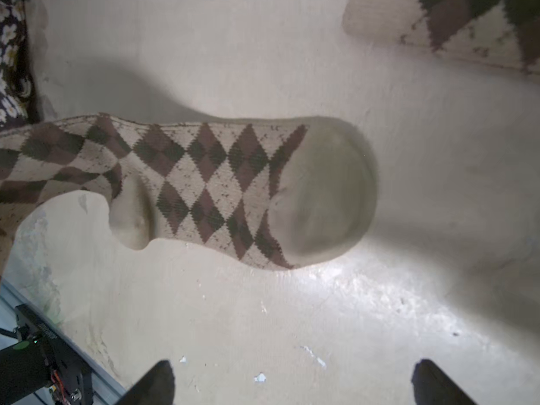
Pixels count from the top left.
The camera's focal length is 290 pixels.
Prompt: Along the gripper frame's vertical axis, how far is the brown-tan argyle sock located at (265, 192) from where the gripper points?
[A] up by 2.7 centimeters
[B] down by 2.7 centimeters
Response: [A] up by 2.7 centimeters

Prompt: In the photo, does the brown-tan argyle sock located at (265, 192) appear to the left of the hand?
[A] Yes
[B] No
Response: [A] Yes

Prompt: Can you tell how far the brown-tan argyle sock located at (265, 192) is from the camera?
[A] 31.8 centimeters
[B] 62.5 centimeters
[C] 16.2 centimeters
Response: [C] 16.2 centimeters

